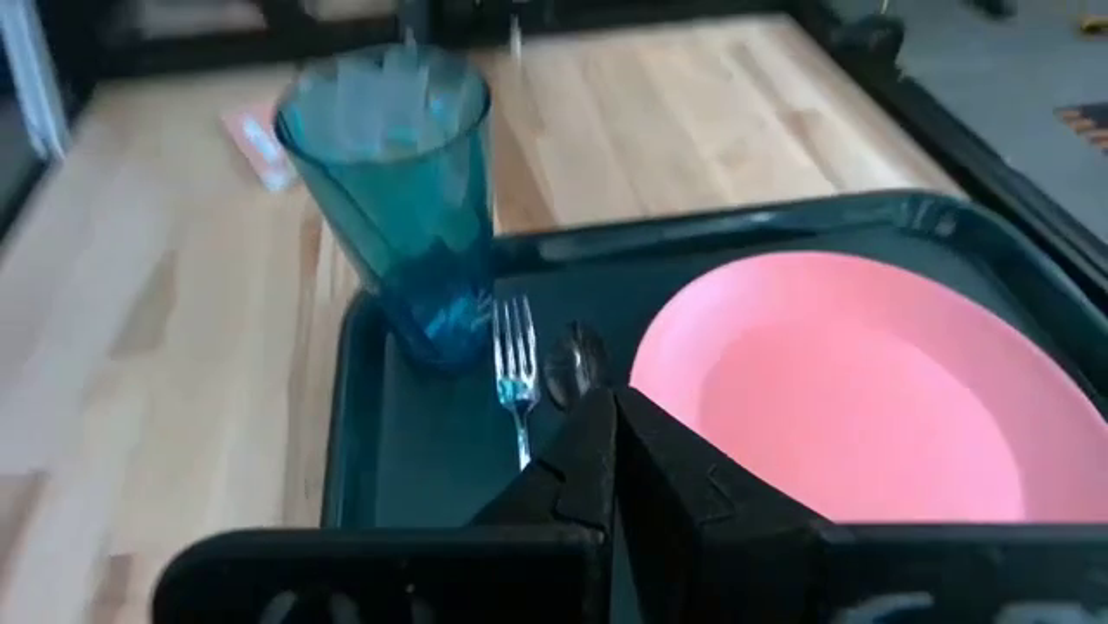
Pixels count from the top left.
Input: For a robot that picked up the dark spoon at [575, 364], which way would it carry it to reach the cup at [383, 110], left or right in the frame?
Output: left
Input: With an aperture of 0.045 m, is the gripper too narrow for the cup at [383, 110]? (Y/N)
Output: Y
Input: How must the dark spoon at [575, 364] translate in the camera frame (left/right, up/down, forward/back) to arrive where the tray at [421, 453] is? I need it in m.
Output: left: 0.085 m, down: 0.046 m, back: 0.024 m
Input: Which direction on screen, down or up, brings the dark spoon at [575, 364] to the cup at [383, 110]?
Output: up
